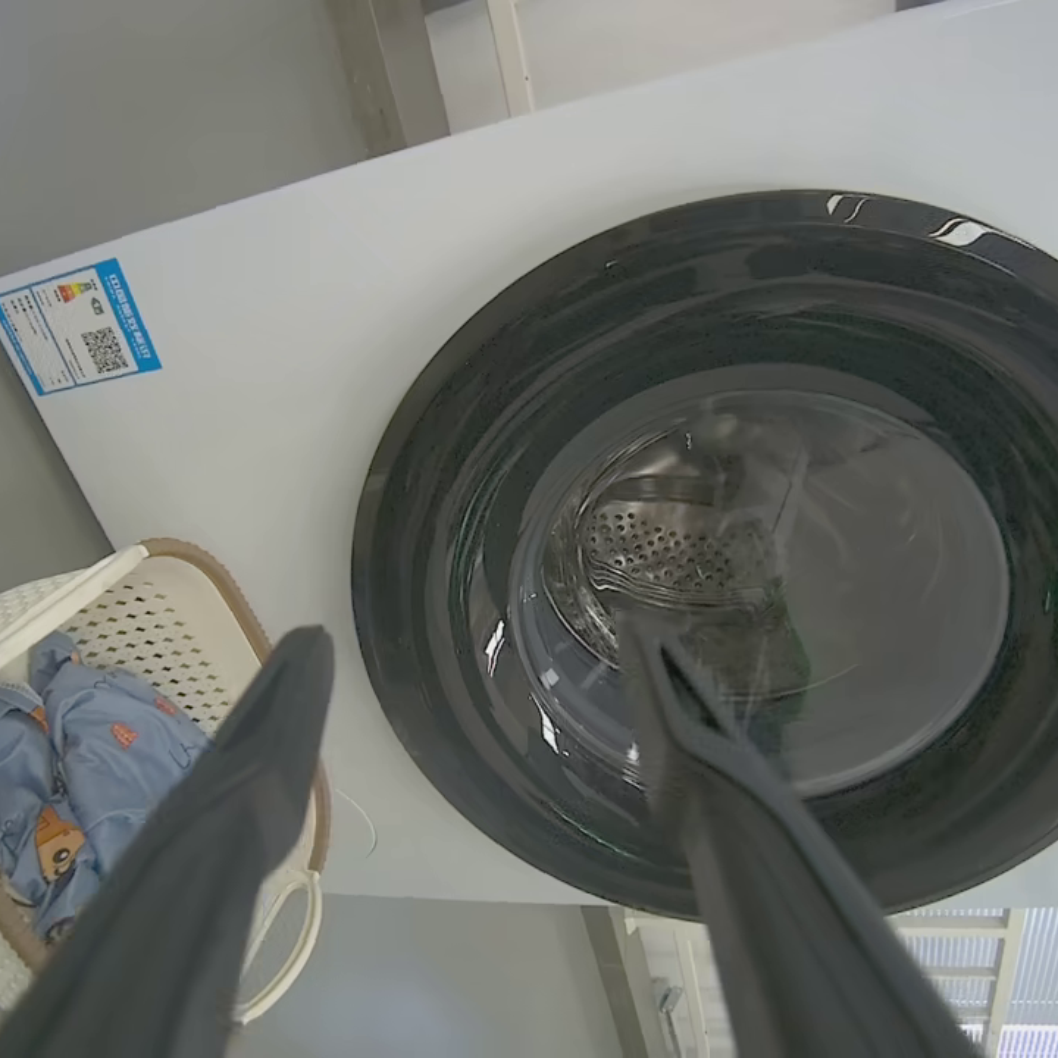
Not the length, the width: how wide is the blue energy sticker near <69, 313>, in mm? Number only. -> 62
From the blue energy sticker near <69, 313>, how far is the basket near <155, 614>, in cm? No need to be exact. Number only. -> 19
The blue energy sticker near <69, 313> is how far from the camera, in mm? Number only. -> 423
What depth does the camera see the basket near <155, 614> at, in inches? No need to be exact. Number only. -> 19
